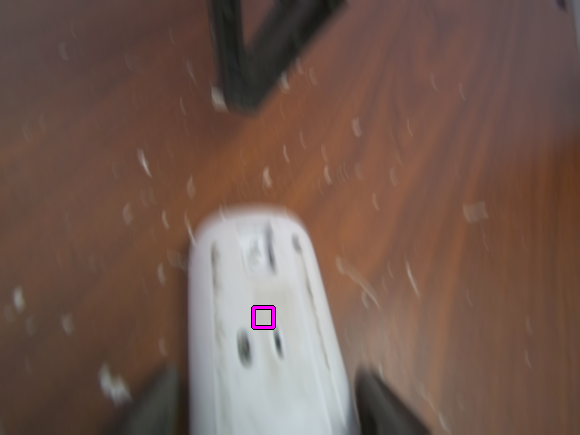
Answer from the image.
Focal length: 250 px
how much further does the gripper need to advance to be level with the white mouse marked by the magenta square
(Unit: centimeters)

0.7cm

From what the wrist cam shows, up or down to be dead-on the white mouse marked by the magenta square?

Up

